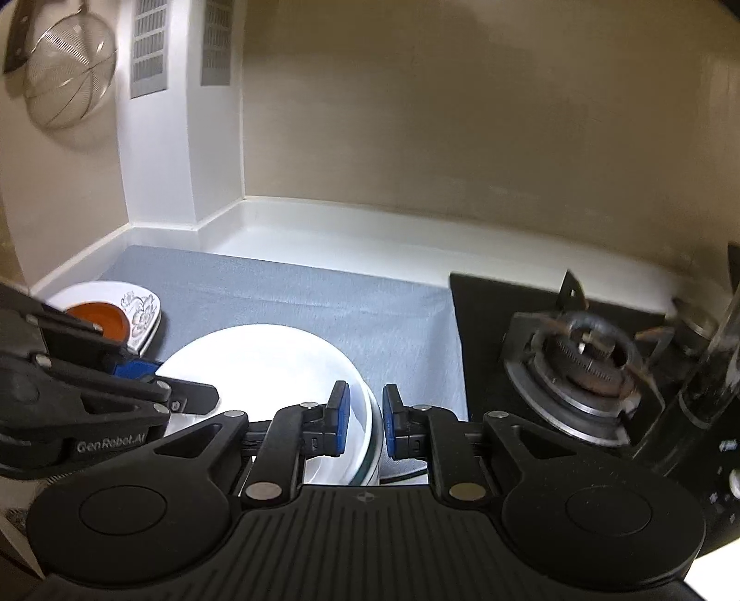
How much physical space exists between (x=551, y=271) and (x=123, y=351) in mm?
568

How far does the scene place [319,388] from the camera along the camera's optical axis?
0.164m

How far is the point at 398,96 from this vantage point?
1.409 feet

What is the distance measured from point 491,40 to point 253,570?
1.848 feet

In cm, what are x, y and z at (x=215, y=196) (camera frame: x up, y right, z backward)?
(18.3, -23.3, -47.5)

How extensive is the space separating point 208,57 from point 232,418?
19.75 inches

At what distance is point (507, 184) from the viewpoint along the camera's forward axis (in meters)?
0.472

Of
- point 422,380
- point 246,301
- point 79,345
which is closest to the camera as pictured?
point 79,345

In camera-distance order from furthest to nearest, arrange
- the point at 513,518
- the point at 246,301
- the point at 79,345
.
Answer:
the point at 246,301 > the point at 79,345 > the point at 513,518

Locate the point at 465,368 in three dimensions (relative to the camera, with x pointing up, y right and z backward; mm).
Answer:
(-50, 92, -315)

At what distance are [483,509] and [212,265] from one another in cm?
45.3

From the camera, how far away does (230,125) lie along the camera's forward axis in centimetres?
45.7

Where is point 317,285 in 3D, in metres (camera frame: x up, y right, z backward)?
(0.036, -0.060, -0.413)

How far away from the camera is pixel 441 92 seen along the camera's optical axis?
41.5 cm

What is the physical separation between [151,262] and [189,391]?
14.25 inches

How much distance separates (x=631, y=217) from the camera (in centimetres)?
44.6

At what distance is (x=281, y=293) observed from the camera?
0.393m

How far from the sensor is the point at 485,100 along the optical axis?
40.7 cm

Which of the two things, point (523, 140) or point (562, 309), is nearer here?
point (562, 309)

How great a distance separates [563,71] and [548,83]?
1.37 inches

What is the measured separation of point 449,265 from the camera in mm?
498

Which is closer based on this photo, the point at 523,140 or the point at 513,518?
the point at 513,518

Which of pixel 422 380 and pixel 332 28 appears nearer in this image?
pixel 422 380
